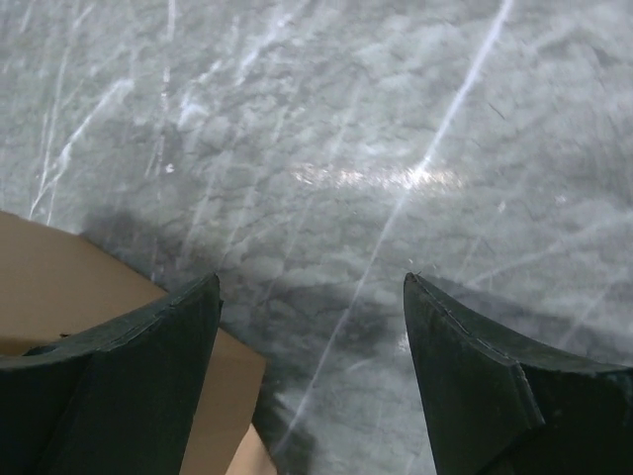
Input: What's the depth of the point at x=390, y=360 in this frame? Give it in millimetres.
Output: 163 mm
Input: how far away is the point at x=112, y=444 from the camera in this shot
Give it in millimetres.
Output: 76 mm
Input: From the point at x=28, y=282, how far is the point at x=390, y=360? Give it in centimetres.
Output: 14.6 cm
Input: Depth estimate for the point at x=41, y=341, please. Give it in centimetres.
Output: 11.1 cm
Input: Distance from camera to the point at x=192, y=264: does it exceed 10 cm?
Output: yes
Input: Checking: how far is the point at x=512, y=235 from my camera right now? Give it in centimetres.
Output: 13.9 cm
